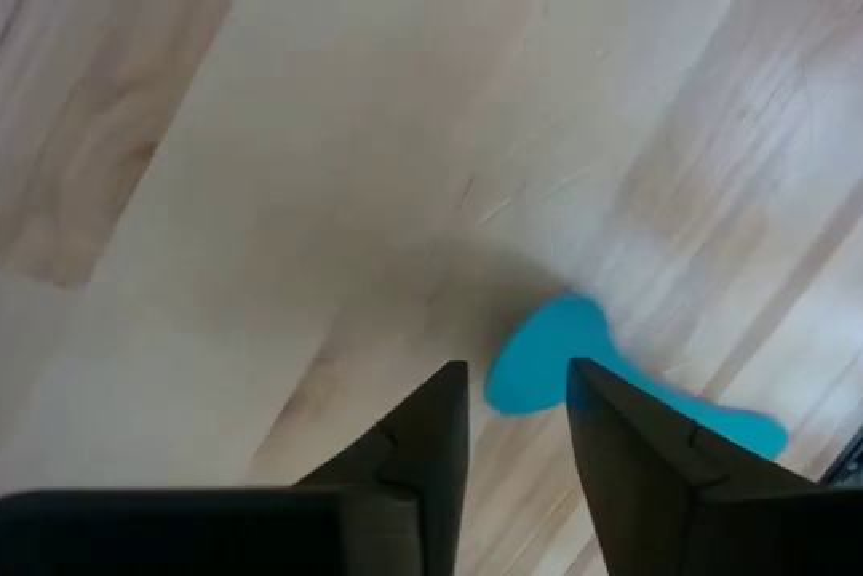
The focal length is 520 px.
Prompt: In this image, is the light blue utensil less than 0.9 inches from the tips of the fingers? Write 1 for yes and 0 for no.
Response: 0

